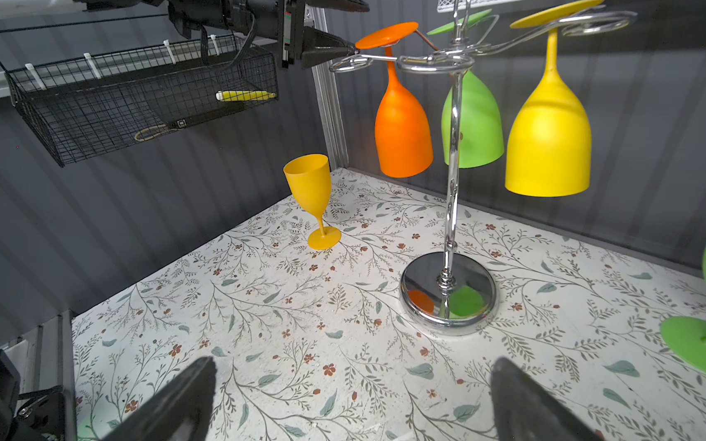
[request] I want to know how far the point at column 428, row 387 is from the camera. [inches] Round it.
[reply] From where the picture was taken, the point at column 428, row 387 is about 13 inches away.
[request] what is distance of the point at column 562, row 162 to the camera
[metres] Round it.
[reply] The point at column 562, row 162 is at a depth of 0.29 metres.
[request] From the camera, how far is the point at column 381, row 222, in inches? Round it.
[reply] The point at column 381, row 222 has a depth from the camera of 24 inches.
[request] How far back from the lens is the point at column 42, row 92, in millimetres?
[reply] The point at column 42, row 92 appears at a camera distance of 437 millimetres.
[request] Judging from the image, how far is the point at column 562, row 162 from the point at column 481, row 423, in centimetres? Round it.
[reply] distance from the point at column 562, row 162 to the point at column 481, row 423 is roughly 27 centimetres
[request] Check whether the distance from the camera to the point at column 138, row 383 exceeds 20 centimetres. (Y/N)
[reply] Y
